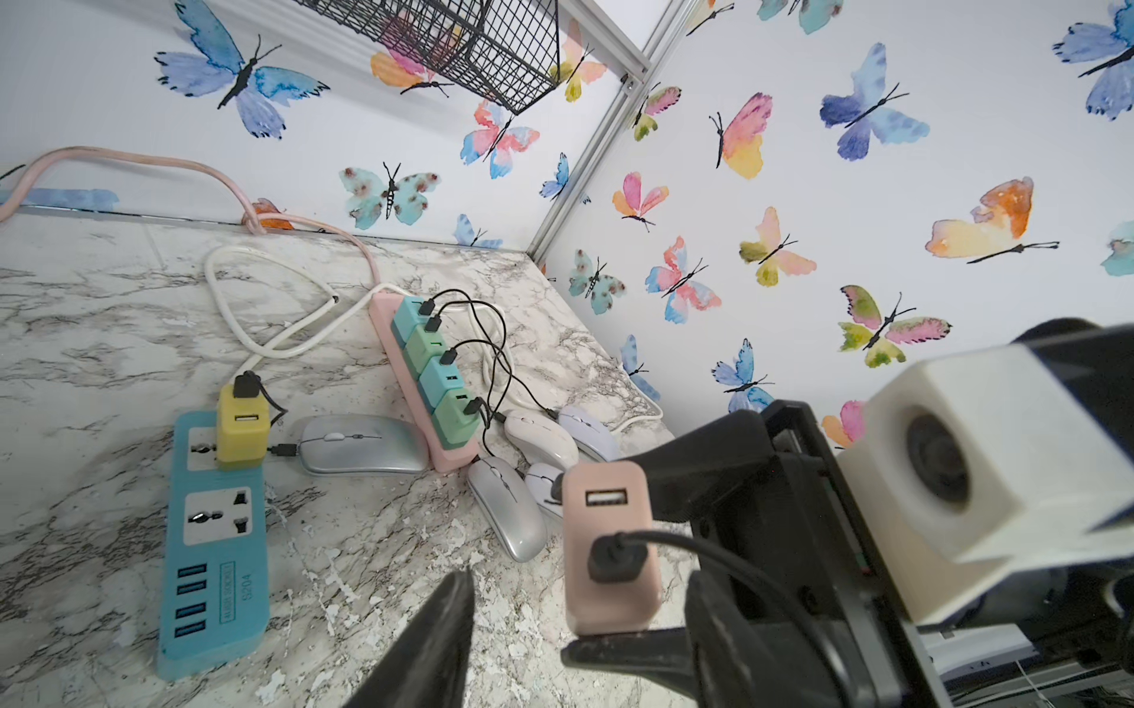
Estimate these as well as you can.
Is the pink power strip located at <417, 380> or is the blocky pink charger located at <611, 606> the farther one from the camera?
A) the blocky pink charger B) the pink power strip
B
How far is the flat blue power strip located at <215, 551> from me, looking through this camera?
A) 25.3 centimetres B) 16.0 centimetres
A
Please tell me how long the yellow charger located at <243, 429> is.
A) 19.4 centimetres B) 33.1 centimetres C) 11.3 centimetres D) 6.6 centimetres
D
